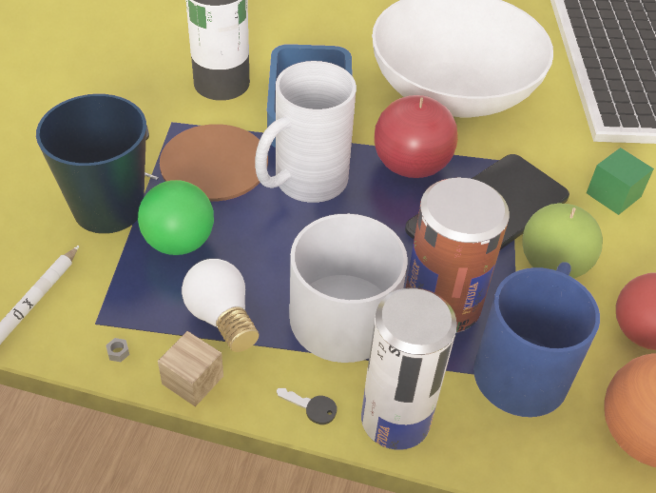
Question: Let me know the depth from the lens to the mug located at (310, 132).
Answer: 29.0 inches

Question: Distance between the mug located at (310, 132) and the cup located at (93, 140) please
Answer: 7.8 inches

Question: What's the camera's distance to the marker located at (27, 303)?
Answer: 27.5 inches

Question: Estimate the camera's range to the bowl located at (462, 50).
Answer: 37.6 inches

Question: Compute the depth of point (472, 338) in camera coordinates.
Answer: 27.8 inches

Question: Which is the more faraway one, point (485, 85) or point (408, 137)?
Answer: point (485, 85)

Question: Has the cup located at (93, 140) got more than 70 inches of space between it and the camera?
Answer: no

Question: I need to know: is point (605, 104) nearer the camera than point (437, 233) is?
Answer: no

